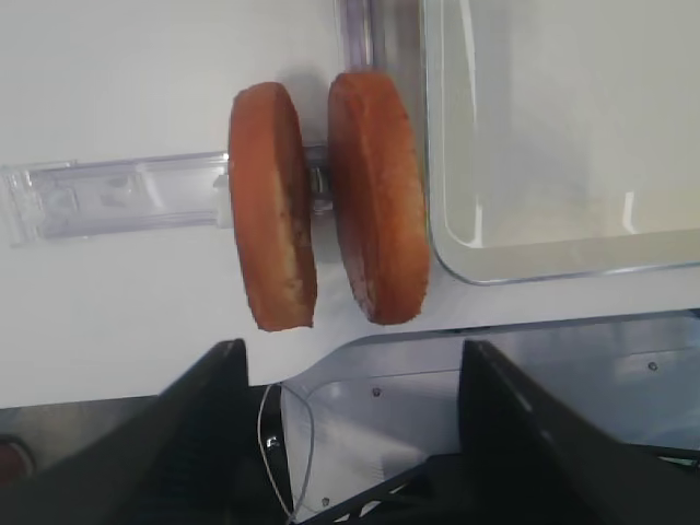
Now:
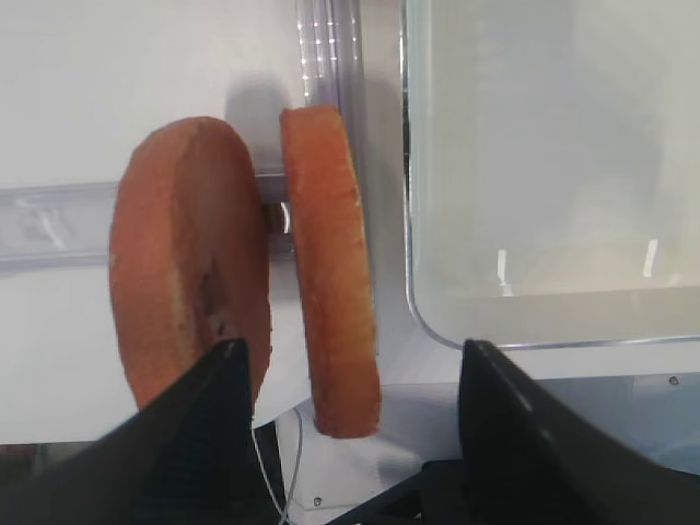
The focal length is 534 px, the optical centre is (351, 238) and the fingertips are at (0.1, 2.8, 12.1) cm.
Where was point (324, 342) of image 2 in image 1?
[389, 219]
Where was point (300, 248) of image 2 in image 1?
[368, 157]
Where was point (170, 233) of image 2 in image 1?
[273, 147]
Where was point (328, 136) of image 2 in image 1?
[381, 82]
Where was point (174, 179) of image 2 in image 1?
[272, 113]
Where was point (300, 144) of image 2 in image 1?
[361, 88]
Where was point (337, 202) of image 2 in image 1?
[393, 122]
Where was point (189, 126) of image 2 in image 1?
[271, 85]
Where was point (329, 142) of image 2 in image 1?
[382, 86]
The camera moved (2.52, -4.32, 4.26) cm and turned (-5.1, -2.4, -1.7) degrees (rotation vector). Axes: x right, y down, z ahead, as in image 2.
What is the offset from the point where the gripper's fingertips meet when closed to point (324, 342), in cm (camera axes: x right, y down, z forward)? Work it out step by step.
Same point in image 1: (389, 219)
Lens distortion: small
Without the rotation = (389, 219) rotated by (5.1, 2.4, 1.7) degrees = (413, 172)
Shift in y = 172 - 342 = -170 px
Pixels from centre = 172 - 238 = -66 px
Depth = (focal length * move down - pixels from centre * move ahead) / shift = (534 * (-4.32) - (-66) * 4.26) / (-170) = (-2306.88 - (-281.16)) / (-170) = -2025.72 / (-170) = 11.9 cm
Right of the camera = (x - centre x) * depth / focal length = (324 - 351) * 11.9 / 534 = -0.6 cm
Down from the camera = (y - centre y) * depth / focal length = (342 - 238) * 11.9 / 534 = 2.3 cm
Offset = (right, down, depth) - fingertips = (-0.6, 2.3, 11.9) - (0.1, 2.8, 12.1) = (-0.7, -0.5, -0.2) cm
If I closed now, would that point be between the fingertips? yes
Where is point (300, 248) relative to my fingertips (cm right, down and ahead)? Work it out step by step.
Same point in image 1: (368, 157)
Lens distortion: small
Without the rotation = (368, 157) rotated by (5.1, 2.4, 1.7) degrees = (394, 108)
Shift in y = 108 - 248 = -140 px
Pixels from centre = 108 - 238 = -130 px
Depth = (focal length * move down - pixels from centre * move ahead) / shift = (534 * (-4.32) - (-130) * 4.26) / (-140) = (-2306.88 - (-553.8)) / (-140) = -1753.08 / (-140) = 12.5 cm
Right of the camera = (x - centre x) * depth / focal length = (300 - 351) * 12.5 / 534 = -1.2 cm
Down from the camera = (y - centre y) * depth / focal length = (248 - 238) * 12.5 / 534 = 0.2 cm
Offset = (right, down, depth) - fingertips = (-1.2, 0.2, 12.5) - (0.1, 2.8, 12.1) = (-1.3, -2.6, 0.4) cm
If I closed now, would that point be between the fingertips? no
